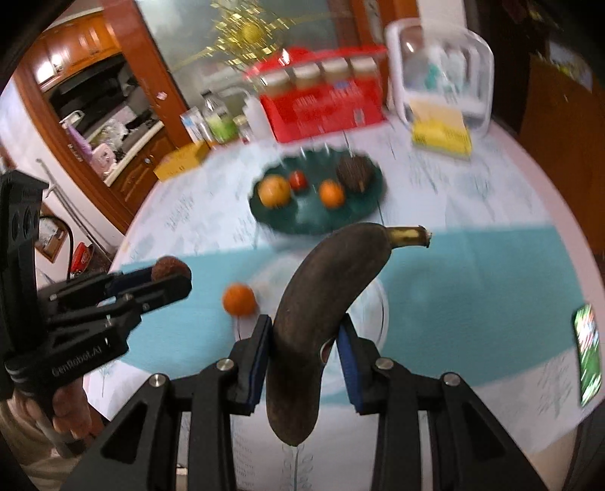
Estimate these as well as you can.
Q1. Which one is closer up, the surface at (343, 72) or the blackened banana at (321, 302)?
A1. the blackened banana at (321, 302)

Q2. Which is farther away in this picture, the surface at (259, 349) or the surface at (416, 365)?
A2. the surface at (416, 365)

Q3. The surface at (224, 220) — depth?
A3. approx. 17.0 in

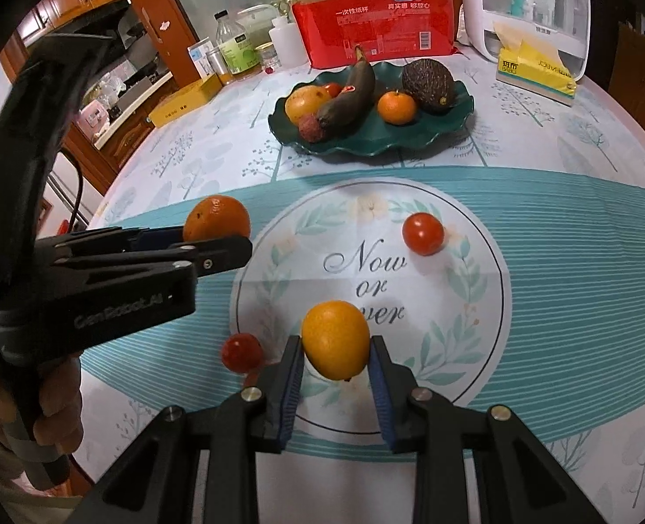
Q4. Which one is closer up, the green dish at (458, 116) or the smaller yellow-orange citrus at (336, 339)?
A4. the smaller yellow-orange citrus

Q5. Which is farther away in this picture, the surface at (171, 411) or the cherry tomato at (423, 233)?
A5. the cherry tomato at (423, 233)

Q6. The surface at (194, 367) — depth?
A6. approx. 7.1 in

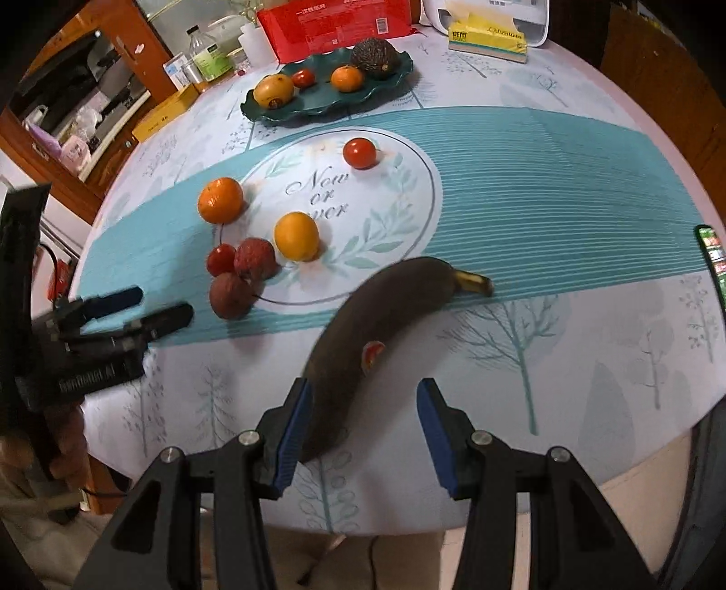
Q7. Which one is closer up, the surface at (264, 230) or the blackened banana at (363, 336)?
A7. the blackened banana at (363, 336)

Q8. Which is farther away in this picture, the surface at (583, 193) or the surface at (541, 470)?
A8. the surface at (583, 193)

Q9. The surface at (356, 348) — depth?
A9. approx. 5.6 in

